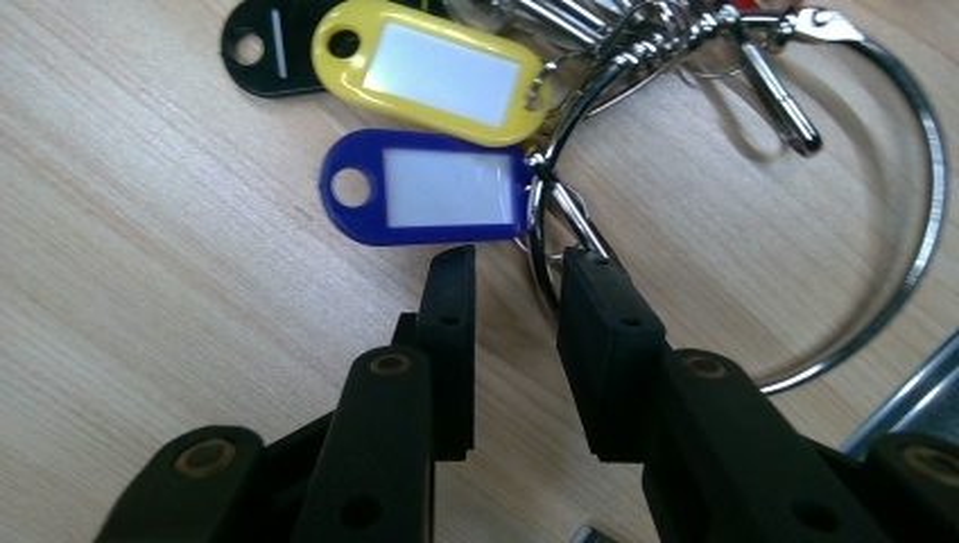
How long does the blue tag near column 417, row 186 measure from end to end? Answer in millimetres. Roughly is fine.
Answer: 45mm
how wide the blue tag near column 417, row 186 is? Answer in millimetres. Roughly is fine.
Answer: 24mm
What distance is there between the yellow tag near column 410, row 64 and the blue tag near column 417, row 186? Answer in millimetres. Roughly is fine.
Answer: 25mm
